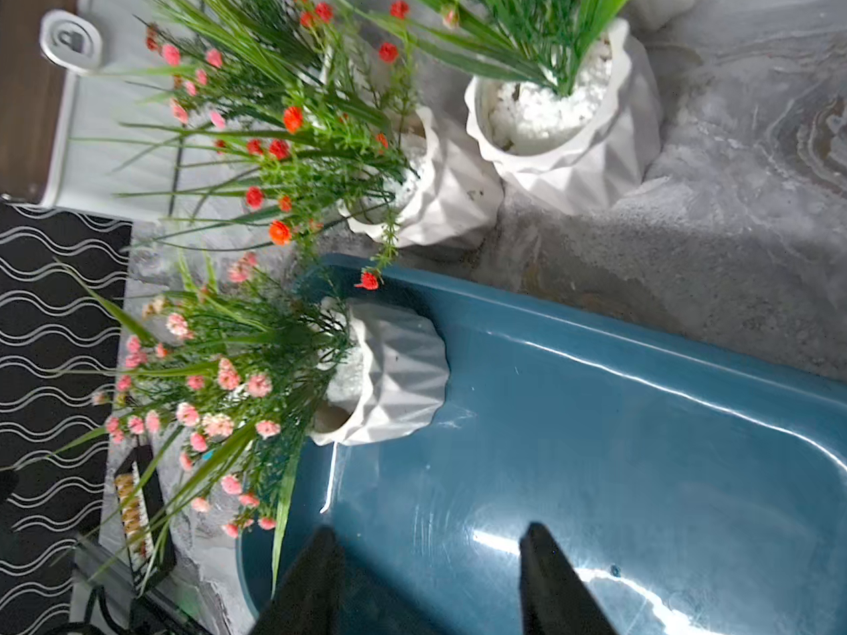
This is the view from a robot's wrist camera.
1. Should the hand be moved left or right to match up with the storage box at (712,459)? Tell me briefly.
Right.
2. how far ahead of the gripper tips is the storage box at (712,459) along its axis
Tell me briefly.
11.0 centimeters forward.
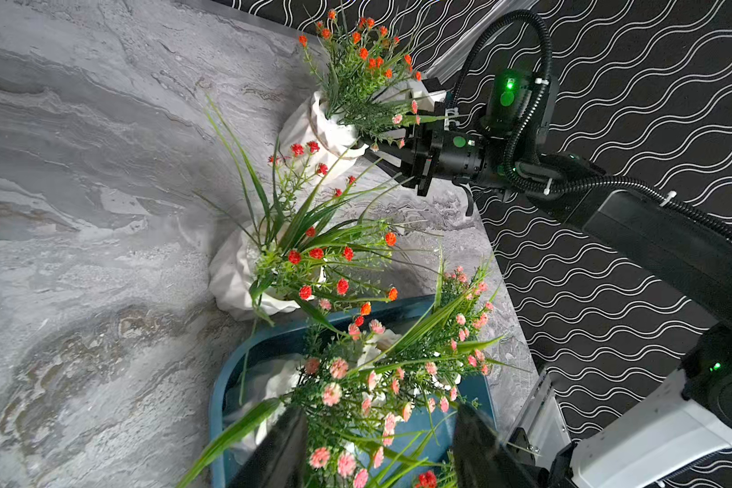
3. Should the hand be moved left or right to match up with the potted gypsophila at (233,284)? Tell me briefly.
Left.
4. how far ahead of the gripper tips is the potted gypsophila at (233,284) along its axis
Tell me briefly.
15.3 centimeters forward.
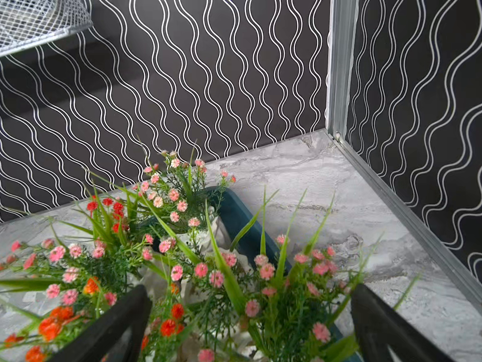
5. Should the hand be moved left or right to match up with the pink-flowered plant at (285,286)? Tell me briefly.
Right.
6. how far ahead of the gripper tips is the pink-flowered plant at (285,286) along its axis
Tell me briefly.
3.8 centimeters forward.
